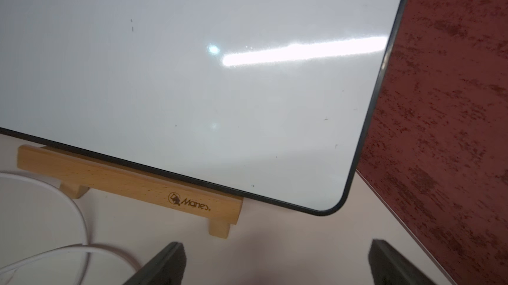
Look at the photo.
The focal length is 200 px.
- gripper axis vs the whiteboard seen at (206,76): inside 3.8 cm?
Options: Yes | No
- No
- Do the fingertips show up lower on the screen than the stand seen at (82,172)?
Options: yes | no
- yes
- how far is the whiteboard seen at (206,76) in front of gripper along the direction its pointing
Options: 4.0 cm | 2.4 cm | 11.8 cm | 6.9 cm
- 11.8 cm
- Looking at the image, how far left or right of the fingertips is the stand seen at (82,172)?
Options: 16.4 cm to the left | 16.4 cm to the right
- 16.4 cm to the left
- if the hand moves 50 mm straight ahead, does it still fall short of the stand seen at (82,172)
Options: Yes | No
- Yes
